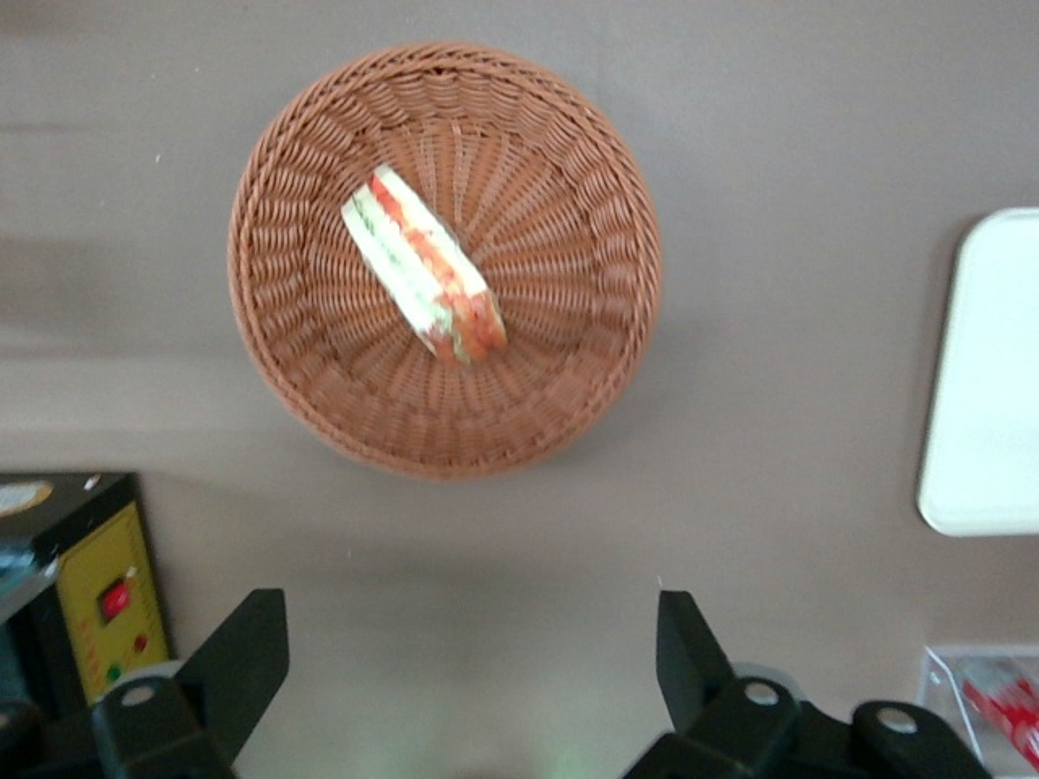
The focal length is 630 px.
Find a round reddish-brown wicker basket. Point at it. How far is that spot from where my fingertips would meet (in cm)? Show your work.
Where the fingertips would meet: at (477, 599), depth ≈ 16.3 cm
Round reddish-brown wicker basket: at (551, 388), depth ≈ 48.4 cm
Forward = object depth − fingertip depth = 48.4 − 16.3 = 32.1 cm
Right of the fingertips ≈ 3.3 cm
Down from the fingertips ≈ -6.0 cm
Straight-line distance = √(forward² + right² + down²) = √(32.1² + 3.3² + (-6.0)²) = 32.8 cm
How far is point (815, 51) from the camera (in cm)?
43.6
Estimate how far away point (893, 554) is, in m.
0.55
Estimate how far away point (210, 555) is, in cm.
55.4
